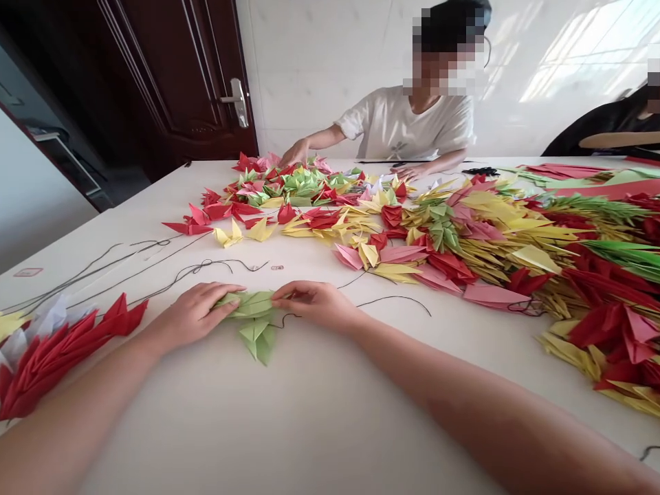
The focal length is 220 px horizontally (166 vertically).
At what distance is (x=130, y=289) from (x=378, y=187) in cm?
63.2

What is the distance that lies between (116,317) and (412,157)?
4.022 feet

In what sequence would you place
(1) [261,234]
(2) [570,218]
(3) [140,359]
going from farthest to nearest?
(2) [570,218] > (1) [261,234] > (3) [140,359]

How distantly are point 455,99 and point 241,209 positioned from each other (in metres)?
0.972

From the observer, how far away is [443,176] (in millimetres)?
870

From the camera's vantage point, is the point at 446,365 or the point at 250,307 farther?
the point at 250,307

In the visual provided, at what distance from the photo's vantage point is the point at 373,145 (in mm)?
1004

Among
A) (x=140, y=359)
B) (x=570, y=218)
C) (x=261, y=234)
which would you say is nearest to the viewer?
(x=140, y=359)

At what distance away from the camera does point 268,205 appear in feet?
1.808

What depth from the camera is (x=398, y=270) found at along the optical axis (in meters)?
0.377

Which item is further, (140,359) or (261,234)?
(261,234)

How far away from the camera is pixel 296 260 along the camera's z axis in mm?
400

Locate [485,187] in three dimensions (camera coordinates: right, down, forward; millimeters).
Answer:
(295, -153, 475)

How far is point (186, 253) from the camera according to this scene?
0.387 m

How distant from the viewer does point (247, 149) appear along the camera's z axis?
5.296ft

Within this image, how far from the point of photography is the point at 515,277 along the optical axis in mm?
365

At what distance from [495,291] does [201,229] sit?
544 millimetres

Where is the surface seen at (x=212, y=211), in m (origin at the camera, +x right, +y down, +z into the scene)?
(-0.275, -0.111, 0.471)

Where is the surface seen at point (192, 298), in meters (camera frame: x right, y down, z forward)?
(-0.175, 0.085, 0.250)

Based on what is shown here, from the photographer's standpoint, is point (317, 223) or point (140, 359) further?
point (317, 223)

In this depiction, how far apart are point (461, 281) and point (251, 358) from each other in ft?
1.109

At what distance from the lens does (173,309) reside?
0.237 meters

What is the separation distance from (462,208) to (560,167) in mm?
847
